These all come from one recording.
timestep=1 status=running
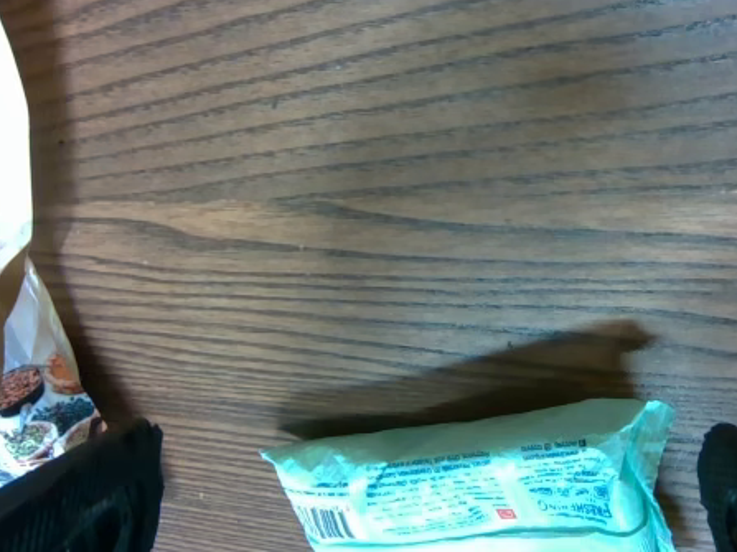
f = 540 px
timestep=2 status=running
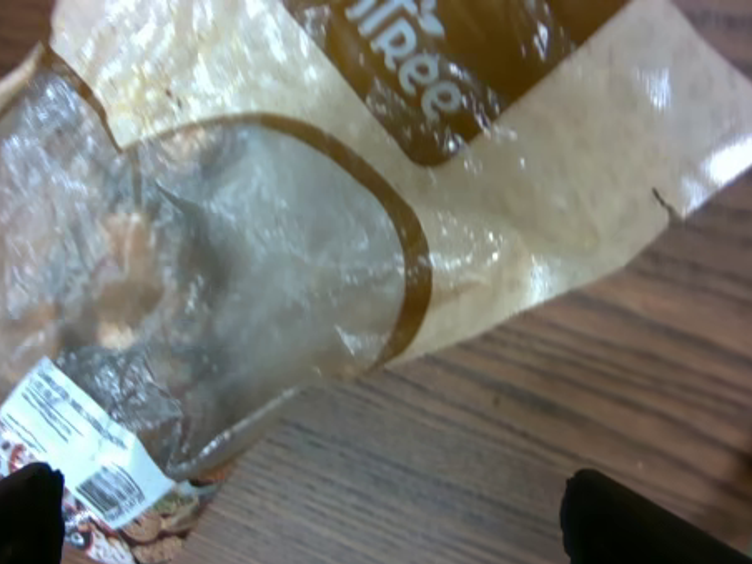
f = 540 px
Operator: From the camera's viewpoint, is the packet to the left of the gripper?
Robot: yes
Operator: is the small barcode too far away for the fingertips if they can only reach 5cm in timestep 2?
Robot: yes
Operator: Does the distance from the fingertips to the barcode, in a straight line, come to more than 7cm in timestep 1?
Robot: yes
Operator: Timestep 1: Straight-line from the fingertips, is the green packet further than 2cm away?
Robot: yes
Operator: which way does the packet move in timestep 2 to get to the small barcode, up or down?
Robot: down
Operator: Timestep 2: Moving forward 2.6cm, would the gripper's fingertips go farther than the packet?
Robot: no
